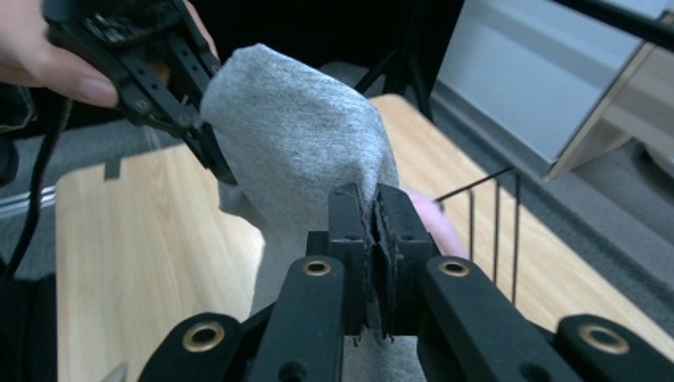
Operator: Camera-to-spot at column 104, row 363 range? Use metres. Leave out the unit.
Robot: 0.333
Operator: Could you figure out which of the spot at column 345, row 148 and the spot at column 538, row 18 is farther away?
Robot: spot at column 538, row 18
Operator: Where along the depth axis is the spot at column 649, row 233, counting from the camera? Use metres. Leave out the unit.
Robot: 1.278
Operator: What's the depth of the spot at column 293, row 288 in this frame? Use metres. Leave out the unit.
Robot: 0.063
Operator: Looking at this photo, what's the depth of the spot at column 479, row 132? Use metres. Leave out the unit.
Robot: 1.646
Operator: Estimate the camera's range to the spot at column 188, row 183. Use metres. Leave out the unit.
Robot: 0.501
Operator: What's the distance between the spot at column 188, row 183 and the spot at column 104, row 363? Use metres. Leave out the unit.
Robot: 0.245
Operator: So how far is the spot at column 479, row 132 from the spot at column 293, row 288? Use metres. Leave out the unit.
Robot: 1.752
